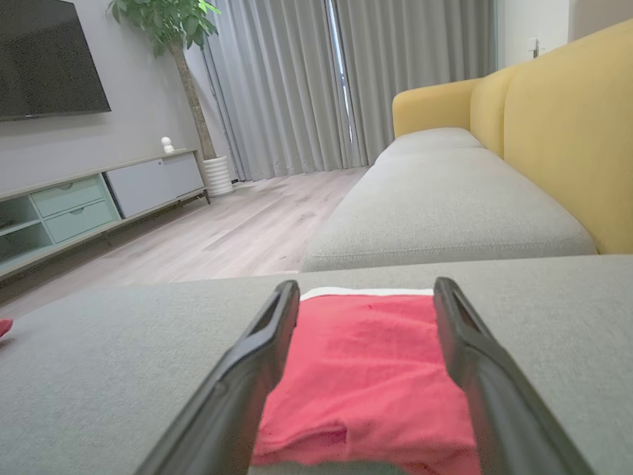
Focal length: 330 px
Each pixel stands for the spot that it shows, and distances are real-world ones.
How far does pixel x=224, y=80 sit from pixel x=526, y=278? Reply in plain English.
Answer: Approximately 4.16 m.
Depth to pixel x=423, y=162, please. Reply in plain English.
Answer: The camera is 1.24 m from pixel x=423, y=162.
Please compare pixel x=526, y=278 and pixel x=182, y=11 and say which is nearer to the camera. Reply in plain English.
Answer: Looks like pixel x=526, y=278.
Is pixel x=105, y=107 nearer to the camera than pixel x=224, y=80, or the other way round? Reply in plain English.
Answer: It looks like pixel x=105, y=107 is nearer.
